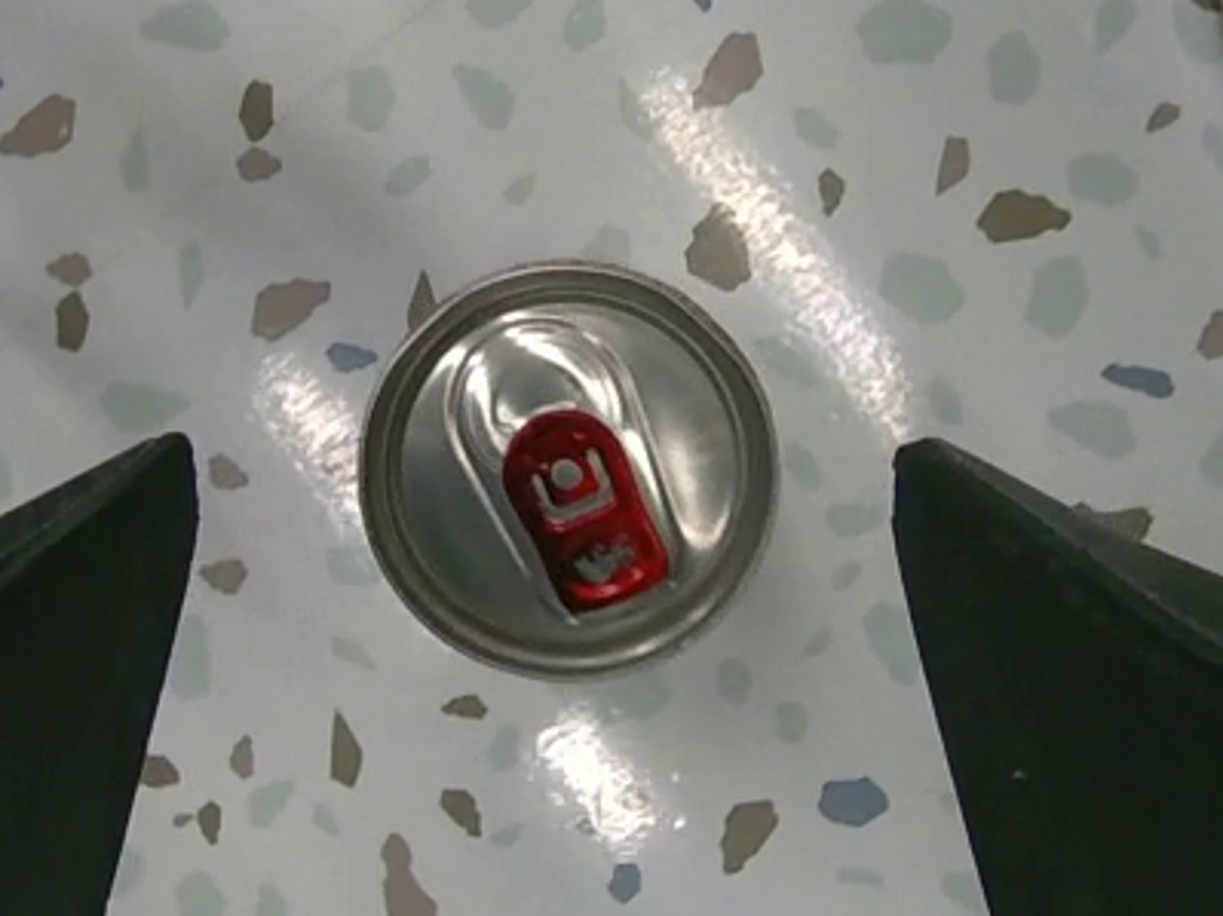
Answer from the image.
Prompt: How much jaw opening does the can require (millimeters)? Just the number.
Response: 52

